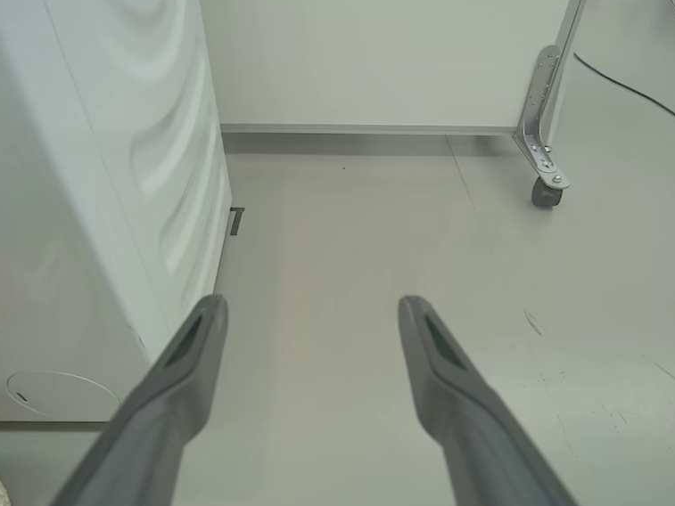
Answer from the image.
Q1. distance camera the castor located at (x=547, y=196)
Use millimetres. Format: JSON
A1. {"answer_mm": 830}

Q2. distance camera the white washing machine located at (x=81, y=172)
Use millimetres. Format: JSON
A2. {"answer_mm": 274}

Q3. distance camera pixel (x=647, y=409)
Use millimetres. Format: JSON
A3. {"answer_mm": 544}

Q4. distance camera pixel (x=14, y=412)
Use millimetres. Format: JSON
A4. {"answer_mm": 426}

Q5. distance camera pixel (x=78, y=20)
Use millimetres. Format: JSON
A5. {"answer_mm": 278}

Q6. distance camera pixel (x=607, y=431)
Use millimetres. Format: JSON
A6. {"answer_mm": 519}

